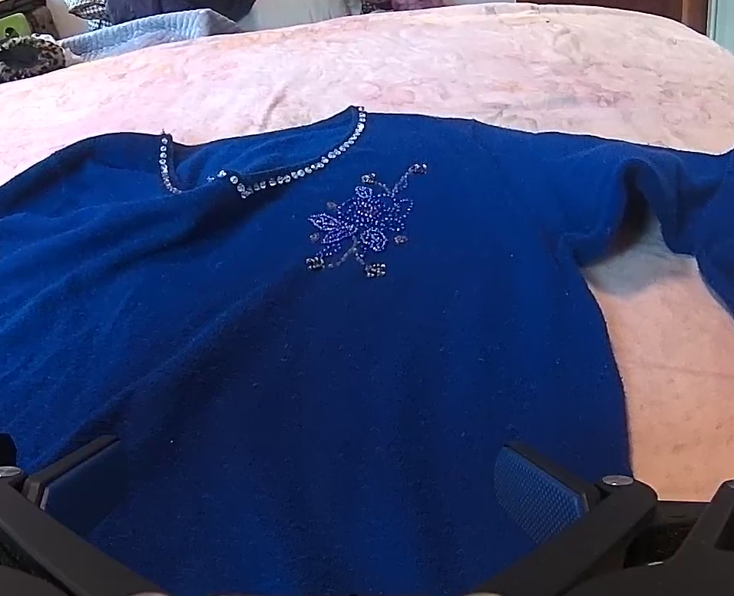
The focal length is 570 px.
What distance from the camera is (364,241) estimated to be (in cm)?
30.1

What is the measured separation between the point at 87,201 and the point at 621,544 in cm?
38.7

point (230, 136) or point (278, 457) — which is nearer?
point (278, 457)

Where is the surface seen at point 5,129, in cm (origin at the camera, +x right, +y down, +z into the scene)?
(-44.0, -21.2, 57.9)

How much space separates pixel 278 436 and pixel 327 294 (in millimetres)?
84

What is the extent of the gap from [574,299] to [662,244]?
87 millimetres

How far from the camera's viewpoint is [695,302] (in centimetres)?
24.8

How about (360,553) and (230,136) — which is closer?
(360,553)

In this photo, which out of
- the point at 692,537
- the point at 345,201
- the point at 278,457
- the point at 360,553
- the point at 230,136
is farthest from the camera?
the point at 230,136

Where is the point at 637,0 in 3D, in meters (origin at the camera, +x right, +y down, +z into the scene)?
(1.193, -1.277, 2.028)

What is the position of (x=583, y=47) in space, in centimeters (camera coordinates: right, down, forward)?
(24.8, -28.1, 56.8)

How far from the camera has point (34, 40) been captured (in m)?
0.834

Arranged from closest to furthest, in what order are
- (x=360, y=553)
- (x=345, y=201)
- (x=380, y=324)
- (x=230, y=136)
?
(x=360, y=553) < (x=380, y=324) < (x=345, y=201) < (x=230, y=136)

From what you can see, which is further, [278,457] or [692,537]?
[278,457]

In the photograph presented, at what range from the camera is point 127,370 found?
237 millimetres

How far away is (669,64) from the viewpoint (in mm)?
514

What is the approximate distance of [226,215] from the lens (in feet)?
1.072

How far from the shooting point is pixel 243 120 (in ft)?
1.569

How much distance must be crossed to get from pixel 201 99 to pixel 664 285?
472mm

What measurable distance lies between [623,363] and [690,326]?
4.5cm

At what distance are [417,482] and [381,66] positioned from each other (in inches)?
18.88

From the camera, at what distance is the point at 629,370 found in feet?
0.728

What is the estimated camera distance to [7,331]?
261mm
